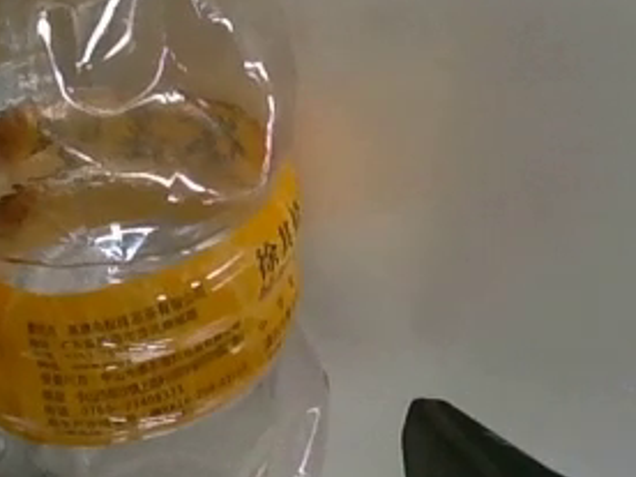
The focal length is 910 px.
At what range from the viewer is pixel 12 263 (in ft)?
0.36

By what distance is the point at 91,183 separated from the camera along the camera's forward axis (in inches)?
4.36

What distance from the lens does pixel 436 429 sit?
0.415ft

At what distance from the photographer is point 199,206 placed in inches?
4.62

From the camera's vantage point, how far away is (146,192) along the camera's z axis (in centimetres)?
11.4

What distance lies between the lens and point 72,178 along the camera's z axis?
0.11 meters

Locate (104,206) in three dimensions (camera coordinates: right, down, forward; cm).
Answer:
(-2.7, -0.4, 11.1)

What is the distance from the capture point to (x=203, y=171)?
119 mm

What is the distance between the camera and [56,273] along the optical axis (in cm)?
11.0

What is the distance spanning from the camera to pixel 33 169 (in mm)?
109
